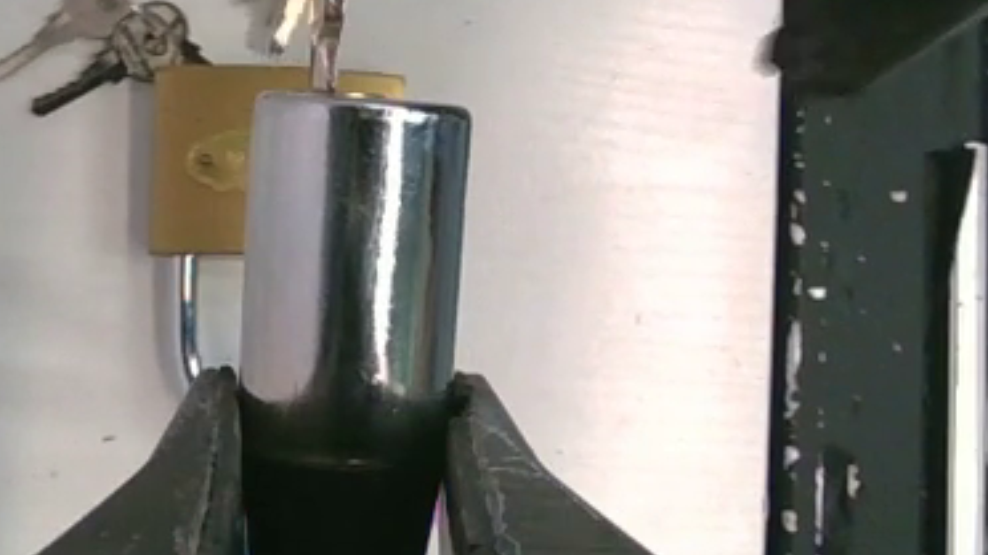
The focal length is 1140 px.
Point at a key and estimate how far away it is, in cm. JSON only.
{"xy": [99, 3], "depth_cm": 31.4}
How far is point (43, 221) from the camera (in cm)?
30.8
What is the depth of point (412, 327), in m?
0.12
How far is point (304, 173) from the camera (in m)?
0.12
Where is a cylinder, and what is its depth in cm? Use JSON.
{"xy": [357, 158], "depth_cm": 11.9}
